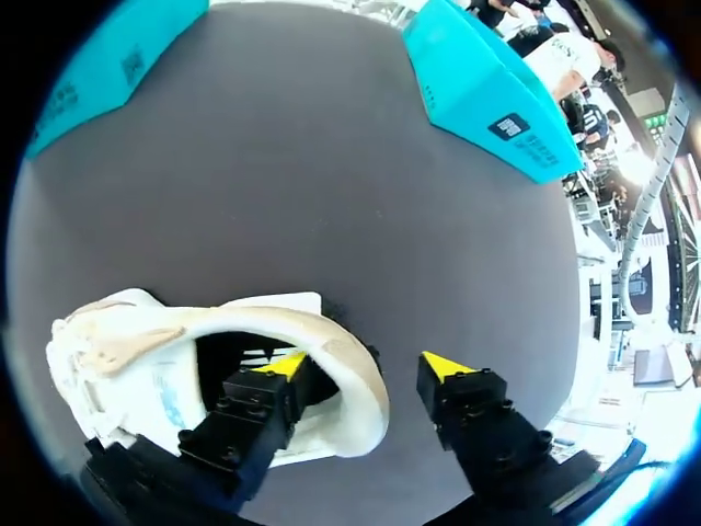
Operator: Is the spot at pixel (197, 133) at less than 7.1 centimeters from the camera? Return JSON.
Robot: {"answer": false}
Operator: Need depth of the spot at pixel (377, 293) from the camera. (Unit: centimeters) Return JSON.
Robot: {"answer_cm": 20.7}
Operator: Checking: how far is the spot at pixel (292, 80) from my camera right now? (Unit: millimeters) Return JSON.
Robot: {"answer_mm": 187}
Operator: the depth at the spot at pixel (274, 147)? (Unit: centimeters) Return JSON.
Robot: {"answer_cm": 17.7}
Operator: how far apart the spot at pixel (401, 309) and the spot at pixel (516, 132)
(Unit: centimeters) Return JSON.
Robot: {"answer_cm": 31.6}
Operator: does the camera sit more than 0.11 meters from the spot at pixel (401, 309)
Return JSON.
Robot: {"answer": true}
